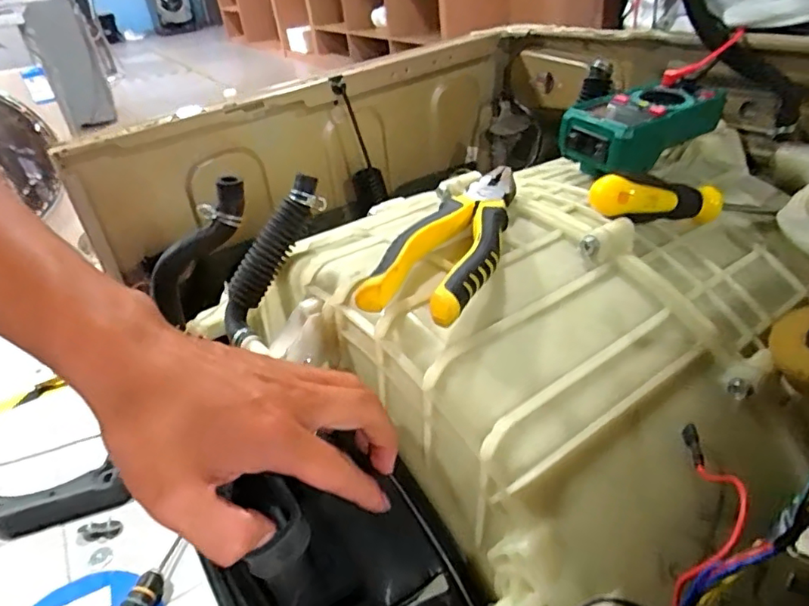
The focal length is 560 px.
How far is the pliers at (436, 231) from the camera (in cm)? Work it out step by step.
Opposite edges: (492, 170), (380, 311)
Physical size parallel to the image plane ≈ 11.0 cm
Apparent size = √((492 - 380)² + (311 - 170)²) = 180 px
Depth = focal length × physical size / apparent size = 560 × 11.0 / 180 = 34.2 cm
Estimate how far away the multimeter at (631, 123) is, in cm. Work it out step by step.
Opposite edges: (558, 143), (721, 117)
Physical size parallel to the image plane ≈ 13.5 cm
Apparent size = √((721 - 558)² + (143 - 117)²) = 165 px
Depth = focal length × physical size / apparent size = 560 × 13.5 / 165 = 45.8 cm
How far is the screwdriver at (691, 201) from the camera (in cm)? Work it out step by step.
Opposite edges: (588, 203), (777, 211)
Physical size parallel to the image plane ≈ 13.3 cm
Apparent size = √((777 - 588)² + (211 - 203)²) = 189 px
Depth = focal length × physical size / apparent size = 560 × 13.3 / 189 = 39.4 cm
